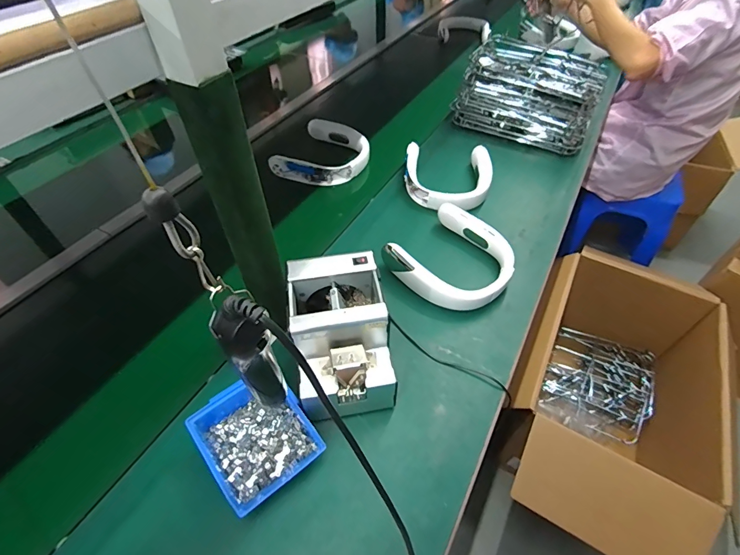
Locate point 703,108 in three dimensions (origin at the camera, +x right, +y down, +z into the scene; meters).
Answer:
(1.000, -0.506, 1.175)

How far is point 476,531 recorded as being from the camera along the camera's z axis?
1.162 m

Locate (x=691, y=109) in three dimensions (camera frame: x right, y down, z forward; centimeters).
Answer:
(97.1, -50.8, 118.4)

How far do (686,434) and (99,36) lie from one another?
4.728 feet

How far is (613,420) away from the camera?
4.374 feet

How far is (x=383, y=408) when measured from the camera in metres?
0.560

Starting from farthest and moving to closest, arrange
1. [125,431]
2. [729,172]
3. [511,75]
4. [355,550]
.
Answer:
[729,172], [511,75], [125,431], [355,550]

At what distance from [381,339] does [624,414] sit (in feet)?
3.916

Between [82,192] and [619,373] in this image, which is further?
[619,373]

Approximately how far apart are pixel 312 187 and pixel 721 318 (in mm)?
1246

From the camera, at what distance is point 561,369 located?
1.456 m

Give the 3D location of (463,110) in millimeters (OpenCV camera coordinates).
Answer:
(257, -460, 1083)

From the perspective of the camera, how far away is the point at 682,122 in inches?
47.48

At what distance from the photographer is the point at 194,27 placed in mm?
321

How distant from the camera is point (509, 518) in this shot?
3.929ft

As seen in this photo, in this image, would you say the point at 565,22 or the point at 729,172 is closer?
the point at 565,22

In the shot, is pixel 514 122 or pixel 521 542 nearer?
pixel 514 122

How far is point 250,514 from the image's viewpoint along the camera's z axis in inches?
18.68

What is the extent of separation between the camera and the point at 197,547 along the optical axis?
462mm

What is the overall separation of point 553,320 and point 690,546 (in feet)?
1.796

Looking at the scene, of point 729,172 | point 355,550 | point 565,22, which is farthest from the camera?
point 729,172

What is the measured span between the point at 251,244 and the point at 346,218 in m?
0.394

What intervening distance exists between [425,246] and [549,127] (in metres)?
0.518
